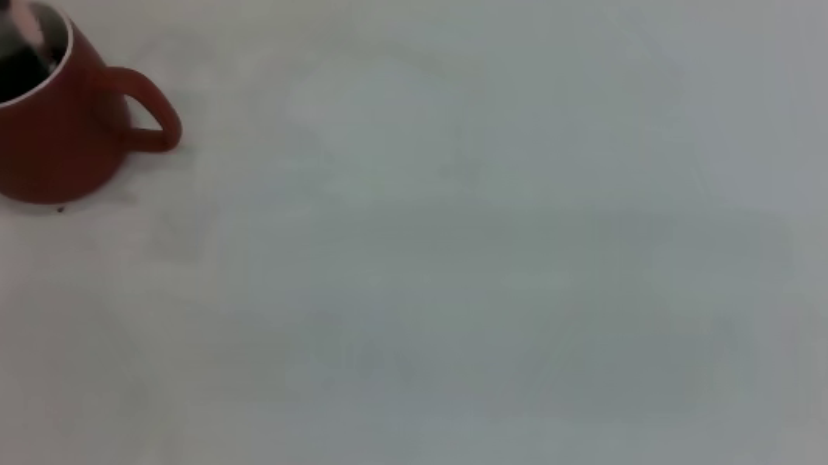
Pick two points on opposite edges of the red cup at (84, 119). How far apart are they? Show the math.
True size ≈ 9.4 cm
Opposite edges: (84, 36), (84, 196)
Size in pixels = 196 - 36 = 160 px
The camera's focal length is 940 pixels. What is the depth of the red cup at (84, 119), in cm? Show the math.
Depth = focal length * true size / size in pixels = 940 * 9.4 / 160 = 55.2 cm
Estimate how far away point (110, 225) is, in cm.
55.6
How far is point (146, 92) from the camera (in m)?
0.532
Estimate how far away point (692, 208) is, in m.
0.568
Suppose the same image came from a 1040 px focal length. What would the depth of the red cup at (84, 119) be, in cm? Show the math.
Depth = focal length * true size / size in pixels = 1040 * 9.4 / 160 = 61.1 cm
